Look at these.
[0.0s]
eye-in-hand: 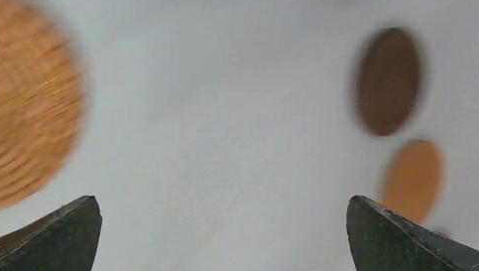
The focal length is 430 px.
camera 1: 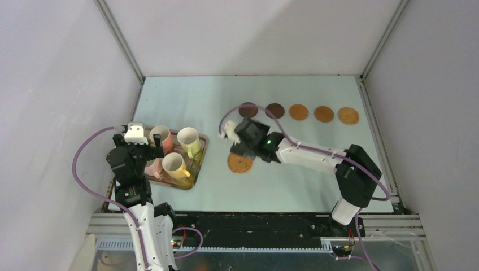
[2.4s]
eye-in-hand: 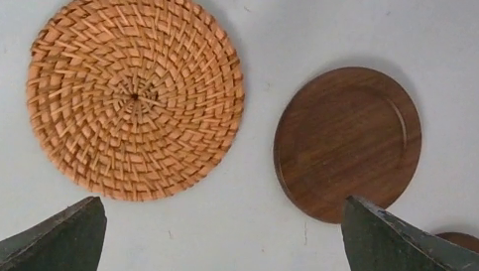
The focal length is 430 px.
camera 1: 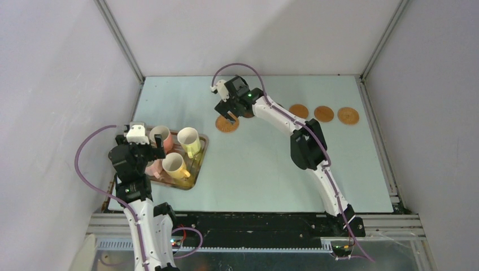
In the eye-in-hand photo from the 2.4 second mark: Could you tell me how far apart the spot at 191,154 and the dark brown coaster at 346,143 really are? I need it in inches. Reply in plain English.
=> The spot at 191,154 and the dark brown coaster at 346,143 sit about 3.4 inches from each other.
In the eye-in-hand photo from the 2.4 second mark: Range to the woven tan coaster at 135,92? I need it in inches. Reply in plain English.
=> The camera is separated from the woven tan coaster at 135,92 by 8.4 inches.
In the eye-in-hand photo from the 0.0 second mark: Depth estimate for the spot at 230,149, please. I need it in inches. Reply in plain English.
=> The spot at 230,149 appears at a camera distance of 11.3 inches.
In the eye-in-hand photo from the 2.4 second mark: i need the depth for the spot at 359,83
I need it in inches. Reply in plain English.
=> From the lens, the spot at 359,83 is about 9.4 inches away.
